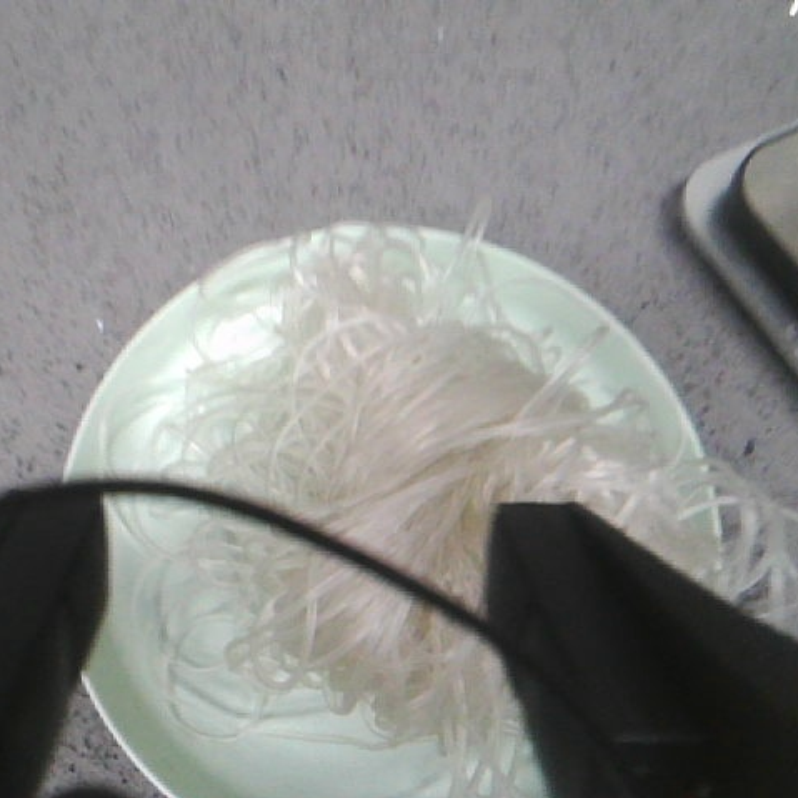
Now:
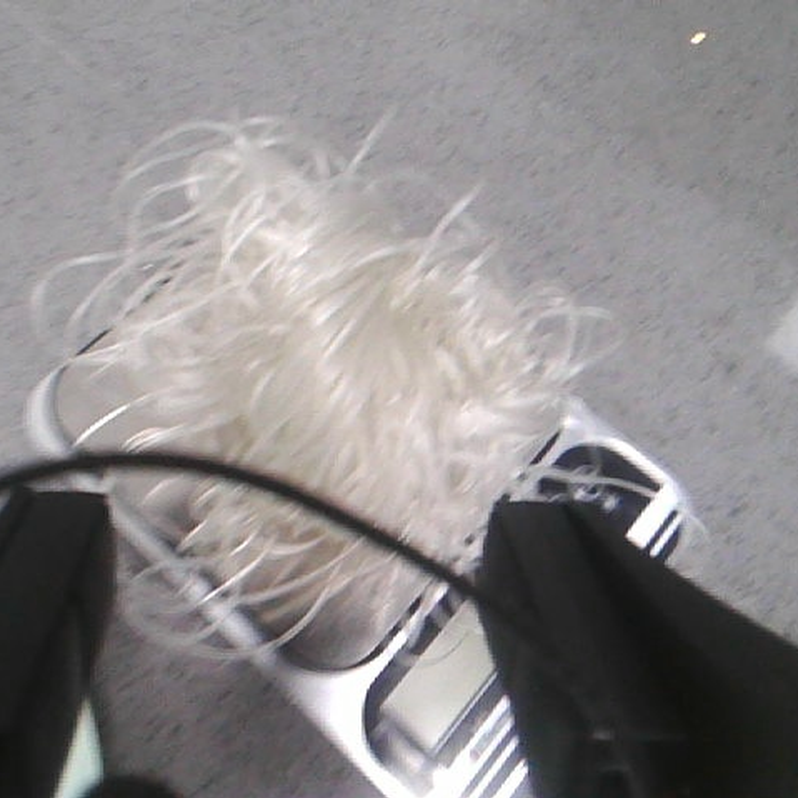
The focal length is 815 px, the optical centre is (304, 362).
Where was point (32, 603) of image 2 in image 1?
on the gripper
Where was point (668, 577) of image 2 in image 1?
on the gripper
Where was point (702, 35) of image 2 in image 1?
out of view
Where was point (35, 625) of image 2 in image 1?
on the gripper
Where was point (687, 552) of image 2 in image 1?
out of view
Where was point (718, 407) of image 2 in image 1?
out of view
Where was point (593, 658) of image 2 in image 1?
on the gripper
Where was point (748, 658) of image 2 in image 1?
on the gripper
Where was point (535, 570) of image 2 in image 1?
on the gripper
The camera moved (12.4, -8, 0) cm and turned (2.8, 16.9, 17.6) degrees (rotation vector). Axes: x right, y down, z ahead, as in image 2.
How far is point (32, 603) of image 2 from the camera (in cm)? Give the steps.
Match in image 1: it moves with the camera, so can't triangulate
Estimated depth ≈ 8.6 cm
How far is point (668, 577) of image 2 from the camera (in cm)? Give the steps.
Match in image 1: it moves with the camera, so can't triangulate
Estimated depth ≈ 8.5 cm
